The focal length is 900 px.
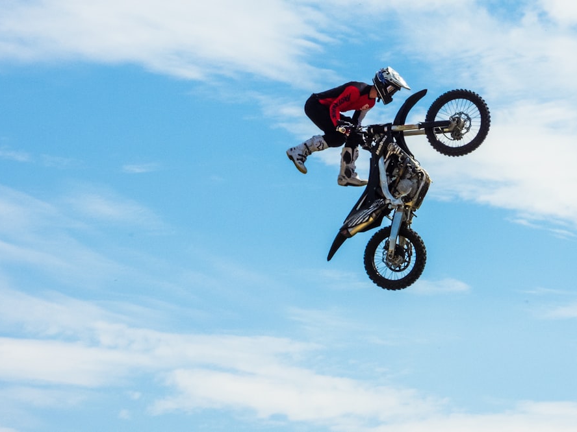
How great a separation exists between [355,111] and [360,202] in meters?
2.16

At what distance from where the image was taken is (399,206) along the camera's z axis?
2015 centimetres

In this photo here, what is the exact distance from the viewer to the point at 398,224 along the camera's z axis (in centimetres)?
2001

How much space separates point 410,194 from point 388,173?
0.72 meters

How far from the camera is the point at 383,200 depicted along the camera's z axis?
806 inches

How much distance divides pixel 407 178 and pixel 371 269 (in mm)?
2219

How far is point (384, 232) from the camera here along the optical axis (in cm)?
2045

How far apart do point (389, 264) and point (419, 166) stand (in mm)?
2338

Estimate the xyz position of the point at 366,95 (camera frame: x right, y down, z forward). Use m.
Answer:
(1.79, -2.79, 20.76)

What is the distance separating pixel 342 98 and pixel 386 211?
2.80 m

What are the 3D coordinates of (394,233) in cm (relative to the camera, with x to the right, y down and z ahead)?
(236, 40, 1998)

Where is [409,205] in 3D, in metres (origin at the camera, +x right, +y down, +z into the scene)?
(2.72, -0.24, 20.33)

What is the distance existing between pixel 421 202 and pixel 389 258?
1481mm

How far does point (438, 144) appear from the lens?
67.9ft

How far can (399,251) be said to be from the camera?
2019cm

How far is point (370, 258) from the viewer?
66.9ft

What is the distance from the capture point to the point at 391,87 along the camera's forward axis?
20.6m

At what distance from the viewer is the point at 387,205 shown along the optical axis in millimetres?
20369
